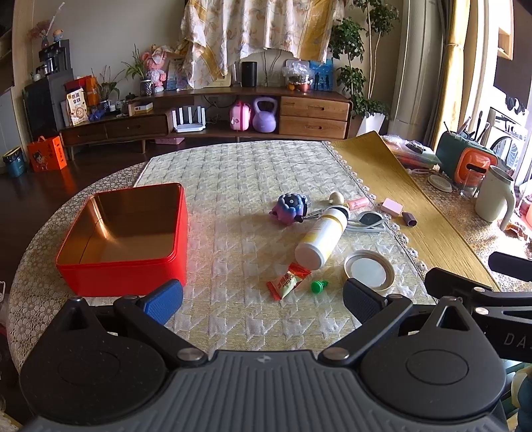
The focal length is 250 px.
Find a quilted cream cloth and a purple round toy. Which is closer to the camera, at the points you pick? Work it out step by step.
Quilted cream cloth: pixel (239, 179), depth ≈ 53.6 cm
Purple round toy: pixel (289, 209), depth ≈ 39.0 cm
Comparison: 39.0 < 53.6
Closer: purple round toy
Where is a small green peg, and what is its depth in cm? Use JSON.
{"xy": [319, 286], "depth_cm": 30.2}
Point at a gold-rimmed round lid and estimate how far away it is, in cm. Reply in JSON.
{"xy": [369, 272], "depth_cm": 31.3}
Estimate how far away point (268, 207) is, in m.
0.459
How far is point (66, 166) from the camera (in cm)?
171.2
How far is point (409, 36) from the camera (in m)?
1.177
